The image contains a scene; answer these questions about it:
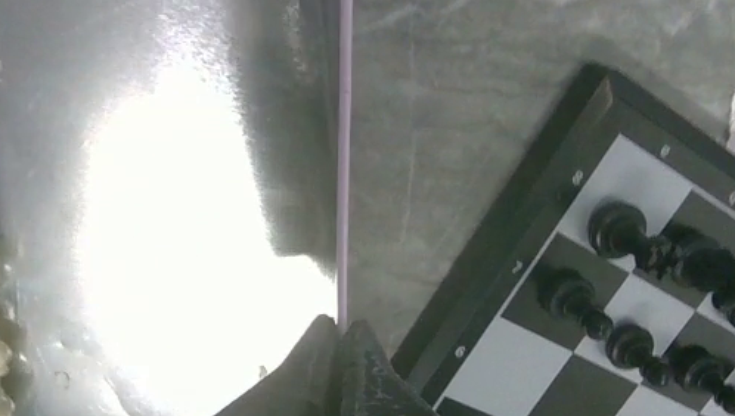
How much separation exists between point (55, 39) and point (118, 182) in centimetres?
3.9

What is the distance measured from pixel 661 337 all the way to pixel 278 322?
0.127 metres

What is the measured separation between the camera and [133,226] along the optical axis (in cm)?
17.9

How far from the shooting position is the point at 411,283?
202 mm

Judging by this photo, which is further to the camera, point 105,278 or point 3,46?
point 105,278

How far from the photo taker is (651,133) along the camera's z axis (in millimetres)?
183

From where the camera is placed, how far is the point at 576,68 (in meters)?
0.191

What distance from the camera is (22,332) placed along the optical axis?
0.603 ft

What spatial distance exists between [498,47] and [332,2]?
0.160 feet

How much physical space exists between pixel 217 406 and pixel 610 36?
0.540ft

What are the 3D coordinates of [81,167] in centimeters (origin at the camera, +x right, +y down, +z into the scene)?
(-7.7, -1.1, 17.3)

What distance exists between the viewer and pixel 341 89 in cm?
17.5

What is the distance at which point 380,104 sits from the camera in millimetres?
182

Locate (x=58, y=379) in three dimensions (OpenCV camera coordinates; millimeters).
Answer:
(-93, 52, 189)

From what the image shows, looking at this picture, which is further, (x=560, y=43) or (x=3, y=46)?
(x=560, y=43)

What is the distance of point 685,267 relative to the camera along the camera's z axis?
19.5 centimetres

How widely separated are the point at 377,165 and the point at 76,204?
0.084 meters

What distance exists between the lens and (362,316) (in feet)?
0.662

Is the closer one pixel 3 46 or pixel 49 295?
pixel 3 46

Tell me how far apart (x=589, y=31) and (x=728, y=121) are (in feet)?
0.197

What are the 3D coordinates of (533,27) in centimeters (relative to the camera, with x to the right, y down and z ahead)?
(4.7, -5.1, 18.4)
